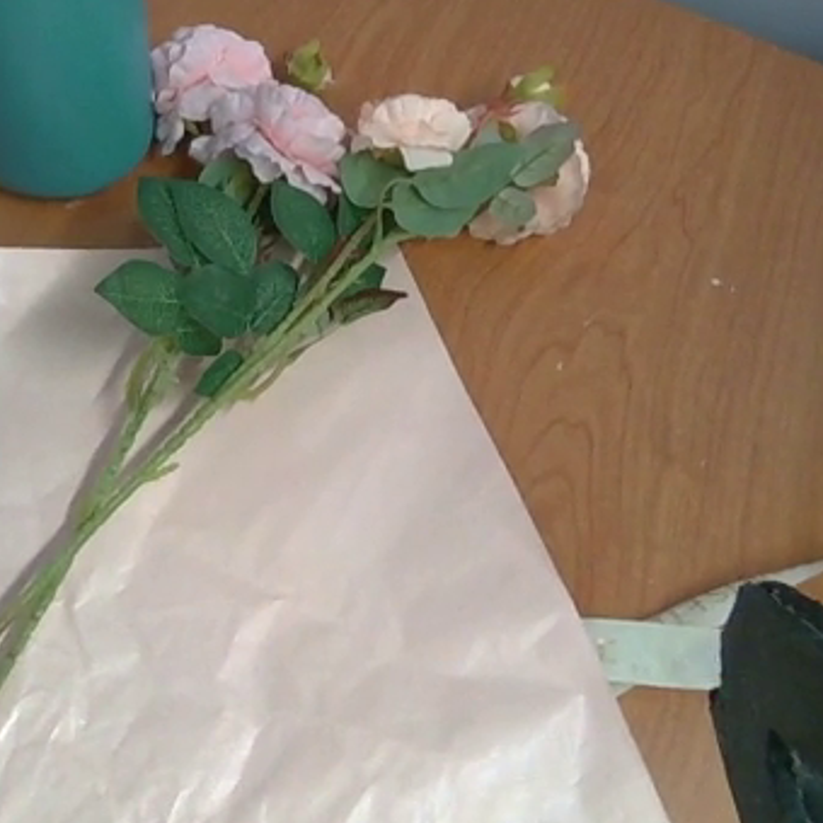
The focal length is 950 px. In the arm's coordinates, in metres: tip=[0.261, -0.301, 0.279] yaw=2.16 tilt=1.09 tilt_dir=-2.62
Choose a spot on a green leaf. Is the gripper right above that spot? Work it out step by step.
Green leaf: at (144, 291)
Where the gripper would land: below the image
Gap right in the image: about -0.042 m
Gap up in the image: about 0.195 m
Image right, in the arm's axes = (cos(yaw), sin(yaw)) = (cos(2.16), sin(2.16)) = (-0.556, 0.831)
Image up, in the arm's axes = (-sin(yaw), cos(yaw)) = (-0.831, -0.556)
Move = gap right * image right + gap up * image up = -0.042 * (-0.556, 0.831) + 0.195 * (-0.831, -0.556) = (-0.139, -0.143) m
Goal = tip + move = (0.261, -0.301) + (-0.139, -0.143) = (0.122, -0.444) m
Length of the move = sqrt((-0.139)^2 + (-0.143)^2) = 0.199 m
Lined up (within 0.02 m)? 0.199 >= 0.02, so no
